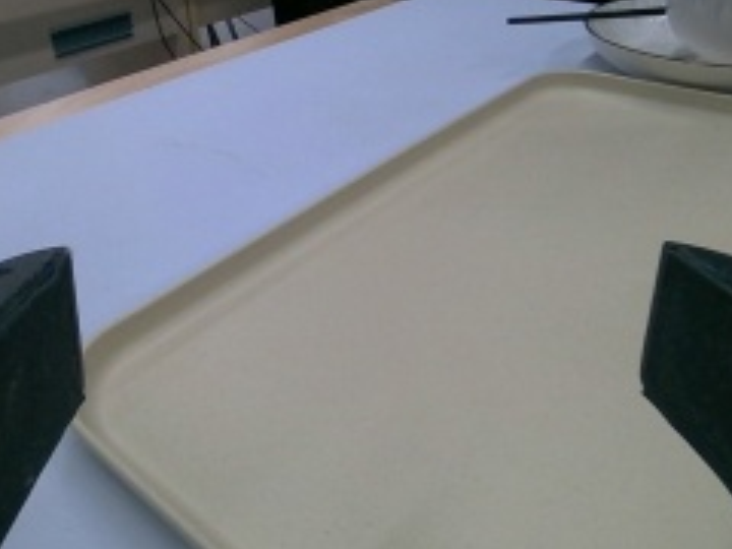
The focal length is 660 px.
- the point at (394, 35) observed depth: 22 inches
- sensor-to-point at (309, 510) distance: 7 inches
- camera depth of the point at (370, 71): 19 inches
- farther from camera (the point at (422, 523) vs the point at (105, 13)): the point at (105, 13)
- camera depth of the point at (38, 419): 3 inches
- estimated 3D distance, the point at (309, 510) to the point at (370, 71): 14 inches
